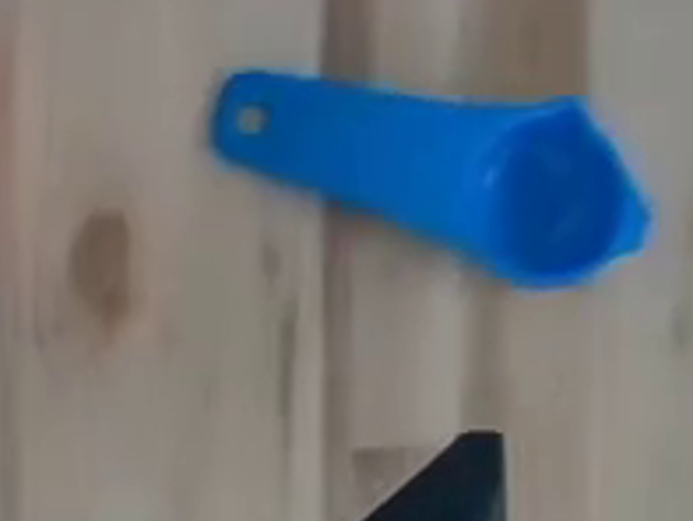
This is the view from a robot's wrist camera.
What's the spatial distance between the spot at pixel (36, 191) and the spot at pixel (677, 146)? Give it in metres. 0.203
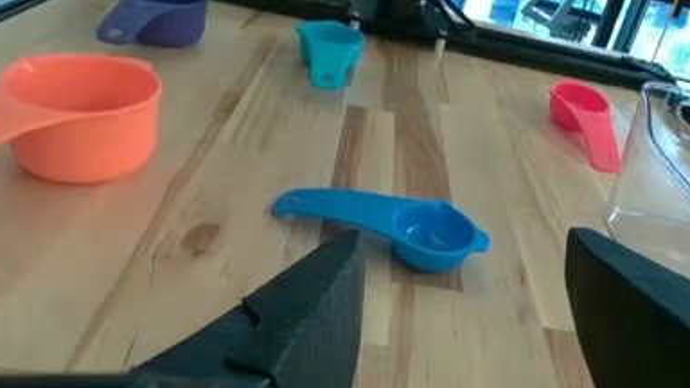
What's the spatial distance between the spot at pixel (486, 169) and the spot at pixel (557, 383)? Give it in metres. 0.213
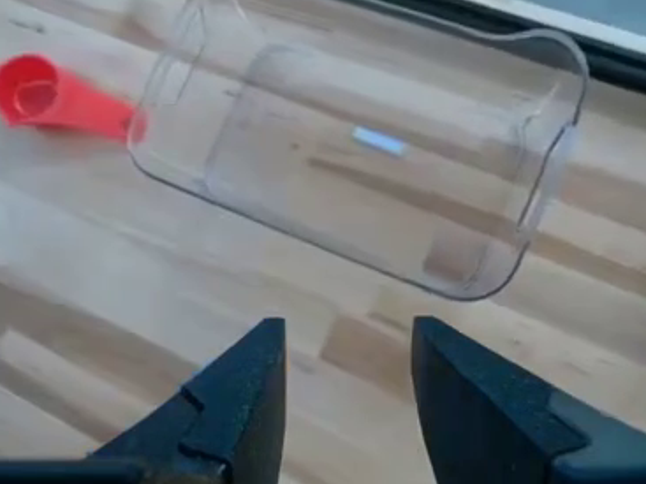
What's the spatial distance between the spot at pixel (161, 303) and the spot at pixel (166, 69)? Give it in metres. 0.201
